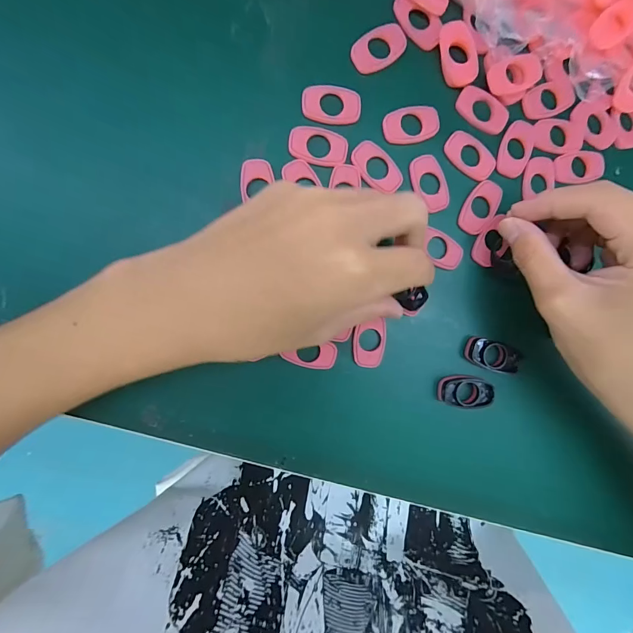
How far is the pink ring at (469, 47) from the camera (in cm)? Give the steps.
Endpoints: (455, 20), (462, 87)
Physical span ≈ 3.8 cm
Apparent span = √((462 − 455)² + (87 − 20)²) = 67 px
Focal length ≈ 360 px
Distance = focal length × physical span ÷ apparent span = 360 × 3.8 ÷ 67 = 20.4 cm
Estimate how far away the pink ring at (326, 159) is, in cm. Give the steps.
Endpoints: (288, 139), (347, 154)
Physical span ≈ 3.3 cm
Apparent span = √((347 − 288)² + (154 − 139)²) = 61 px
Distance = focal length × physical span ÷ apparent span = 360 × 3.3 ÷ 61 = 19.5 cm
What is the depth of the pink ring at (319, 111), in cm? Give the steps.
Endpoints: (301, 105), (361, 105)
Physical span ≈ 3.3 cm
Apparent span = 361 − 301 = 60 px
Distance = focal length × physical span ÷ apparent span = 360 × 3.3 ÷ 60 = 19.8 cm
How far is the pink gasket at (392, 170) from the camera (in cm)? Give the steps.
Endpoints: (356, 145), (396, 190)
Physical span ≈ 3.4 cm
Apparent span = √((396 − 356)² + (190 − 145)²) = 60 px
Distance = focal length × physical span ÷ apparent span = 360 × 3.4 ÷ 60 = 20.4 cm
